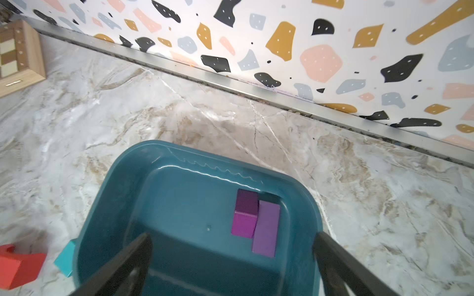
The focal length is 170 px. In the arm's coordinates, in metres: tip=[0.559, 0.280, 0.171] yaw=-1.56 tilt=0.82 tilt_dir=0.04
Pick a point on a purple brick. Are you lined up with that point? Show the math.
Purple brick: at (264, 245)
Going straight down, the gripper lands at: (237, 226)
Error right in the image ≈ 0.033 m
Error up in the image ≈ -0.020 m
Image right, in the arm's axes = (cos(yaw), sin(yaw)) = (cos(-1.56), sin(-1.56)) = (0.011, -1.000)
Image up, in the arm's axes = (-sin(yaw), cos(yaw)) = (1.000, 0.011)
Move = error right × image right + error up × image up = 0.033 × (0.011, -1.000) + (-0.020) × (1.000, 0.011) = (-0.020, -0.033) m
Target = tip + move = (0.559, 0.280) + (-0.020, -0.033) = (0.539, 0.247) m
Length of the move = √((-0.020)² + (-0.033)²) = 0.039 m
Lined up (within 0.02 m)? 0.039 ≥ 0.02, so no
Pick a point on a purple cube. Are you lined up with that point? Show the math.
Purple cube: at (246, 213)
Going straight down, the gripper lands at: (237, 226)
Error right in the image ≈ 0.010 m
Error up in the image ≈ 0.015 m
Image right, in the arm's axes = (cos(yaw), sin(yaw)) = (cos(-1.56), sin(-1.56)) = (0.011, -1.000)
Image up, in the arm's axes = (-sin(yaw), cos(yaw)) = (1.000, 0.011)
Move = error right × image right + error up × image up = 0.010 × (0.011, -1.000) + 0.015 × (1.000, 0.011) = (0.015, -0.010) m
Target = tip + move = (0.559, 0.280) + (0.015, -0.010) = (0.574, 0.270) m
Length of the move = √(0.015² + (-0.010)²) = 0.018 m
Lined up (within 0.02 m)? 0.018 < 0.02, so yes
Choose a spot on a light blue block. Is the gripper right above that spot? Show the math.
Light blue block: at (63, 261)
Going straight down, the gripper lands at: (237, 226)
Error right in the image ≈ -0.226 m
Error up in the image ≈ -0.041 m
Image right, in the arm's axes = (cos(yaw), sin(yaw)) = (cos(-1.56), sin(-1.56)) = (0.011, -1.000)
Image up, in the arm's axes = (-sin(yaw), cos(yaw)) = (1.000, 0.011)
Move = error right × image right + error up × image up = -0.226 × (0.011, -1.000) + (-0.041) × (1.000, 0.011) = (-0.043, 0.226) m
Target = tip + move = (0.559, 0.280) + (-0.043, 0.226) = (0.516, 0.506) m
Length of the move = √((-0.043)² + 0.226²) = 0.230 m
Lined up (within 0.02 m)? 0.230 ≥ 0.02, so no
